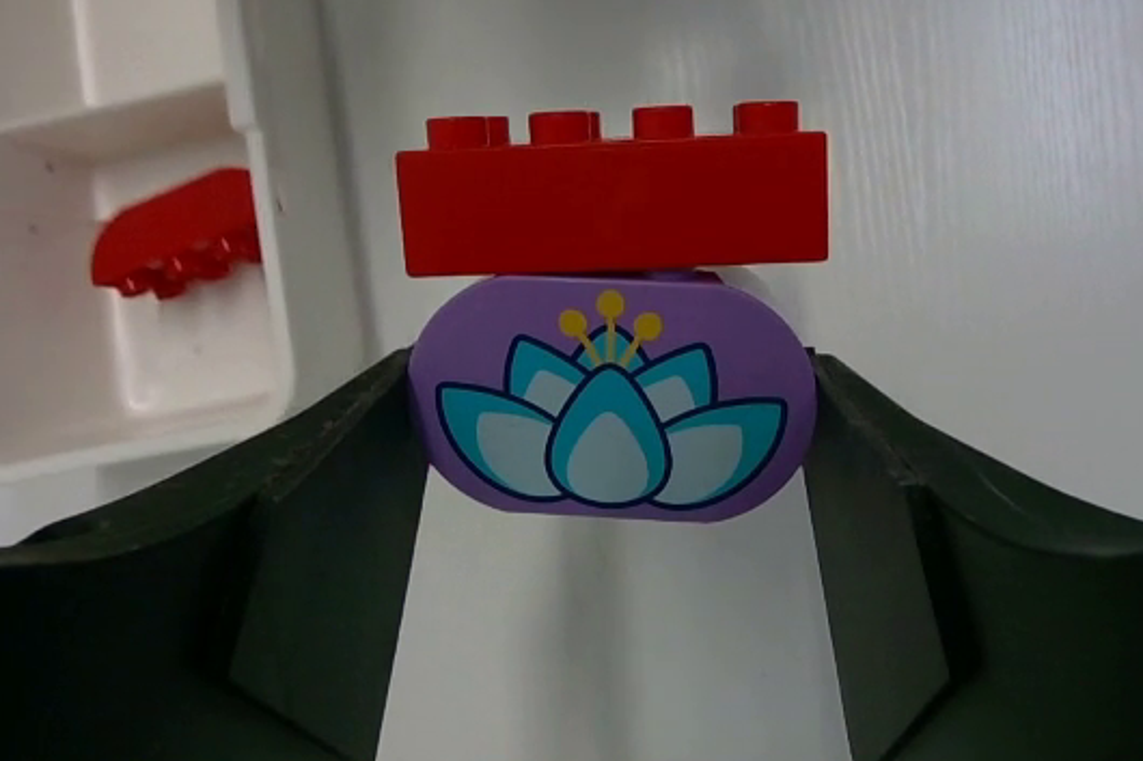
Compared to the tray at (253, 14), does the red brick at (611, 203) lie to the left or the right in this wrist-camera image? right
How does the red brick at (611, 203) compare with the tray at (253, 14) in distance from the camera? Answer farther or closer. closer
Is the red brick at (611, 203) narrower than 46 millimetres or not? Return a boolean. true
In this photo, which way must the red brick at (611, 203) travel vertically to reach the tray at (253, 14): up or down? up
